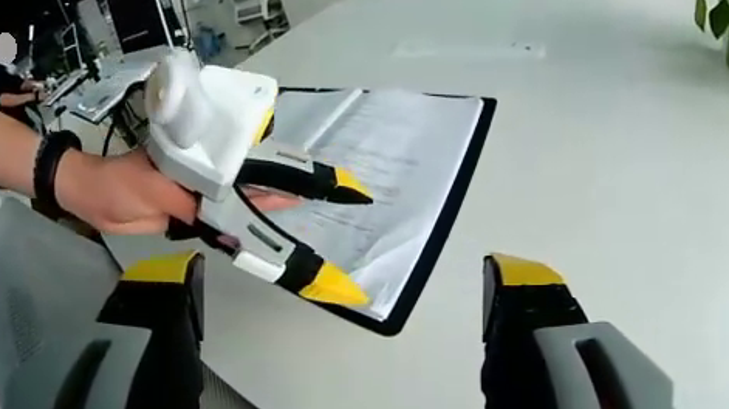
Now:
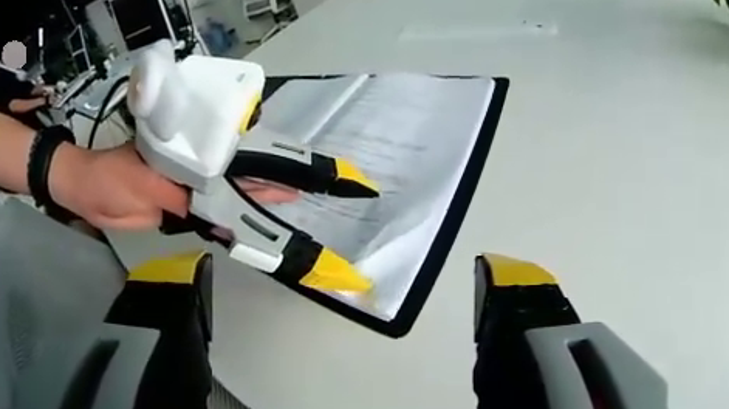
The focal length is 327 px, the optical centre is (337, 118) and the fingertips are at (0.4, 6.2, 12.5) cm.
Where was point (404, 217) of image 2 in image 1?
[397, 232]
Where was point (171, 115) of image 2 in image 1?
[192, 123]
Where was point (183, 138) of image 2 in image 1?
[201, 146]
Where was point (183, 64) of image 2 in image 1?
[202, 73]
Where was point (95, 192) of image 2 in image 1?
[102, 197]
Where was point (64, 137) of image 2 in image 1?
[71, 142]
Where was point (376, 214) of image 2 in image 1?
[371, 224]
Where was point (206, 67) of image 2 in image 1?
[224, 78]
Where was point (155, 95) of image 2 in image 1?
[177, 103]
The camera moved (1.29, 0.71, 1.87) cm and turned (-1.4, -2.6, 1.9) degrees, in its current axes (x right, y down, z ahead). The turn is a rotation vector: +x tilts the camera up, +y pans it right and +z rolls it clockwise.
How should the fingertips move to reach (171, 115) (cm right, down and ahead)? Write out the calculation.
In image 1: (192, 123)
Lens distortion: too large to triangulate
Depth by eye: about 14.7 cm
Right of the camera: about -8.2 cm
Down from the camera: about -0.1 cm
From the fingertips = (right, down, depth) - fingertips = (-8.2, -0.1, 14.7) - (0.4, 6.2, 12.5) = (-8.6, -6.3, 2.2) cm
Would closing now pinch that exact spot? no
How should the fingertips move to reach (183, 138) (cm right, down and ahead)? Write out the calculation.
In image 1: (201, 146)
Lens distortion: too large to triangulate
Depth by eye: about 16.4 cm
Right of the camera: about -8.4 cm
Down from the camera: about 1.1 cm
From the fingertips = (right, down, depth) - fingertips = (-8.4, 1.1, 16.4) - (0.4, 6.2, 12.5) = (-8.8, -5.1, 3.9) cm
Would closing now pinch that exact spot? no
